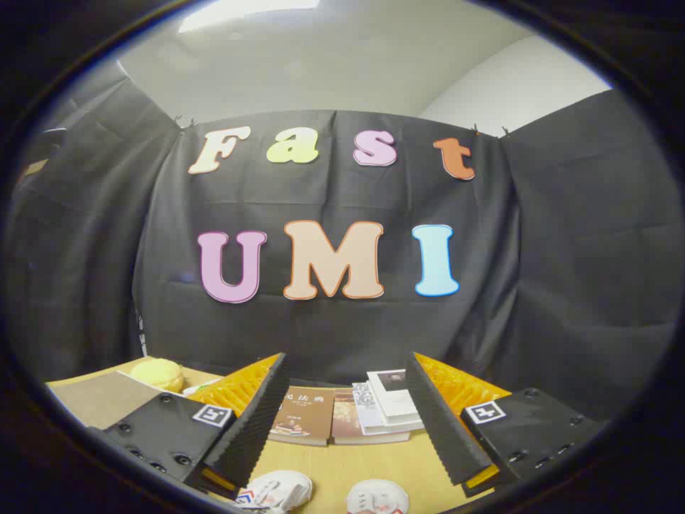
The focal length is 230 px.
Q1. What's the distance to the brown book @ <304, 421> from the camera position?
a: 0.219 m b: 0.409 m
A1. b: 0.409 m

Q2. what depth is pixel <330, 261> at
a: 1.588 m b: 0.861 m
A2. b: 0.861 m

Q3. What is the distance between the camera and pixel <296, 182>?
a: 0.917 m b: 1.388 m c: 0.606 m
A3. a: 0.917 m

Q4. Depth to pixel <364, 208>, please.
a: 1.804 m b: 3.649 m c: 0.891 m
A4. c: 0.891 m

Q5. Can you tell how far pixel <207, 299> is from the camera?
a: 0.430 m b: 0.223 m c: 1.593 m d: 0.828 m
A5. d: 0.828 m

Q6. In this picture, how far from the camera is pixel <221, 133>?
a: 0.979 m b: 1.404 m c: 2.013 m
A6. a: 0.979 m

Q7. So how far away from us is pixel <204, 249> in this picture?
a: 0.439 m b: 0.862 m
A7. b: 0.862 m

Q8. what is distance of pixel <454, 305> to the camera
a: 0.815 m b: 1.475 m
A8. a: 0.815 m

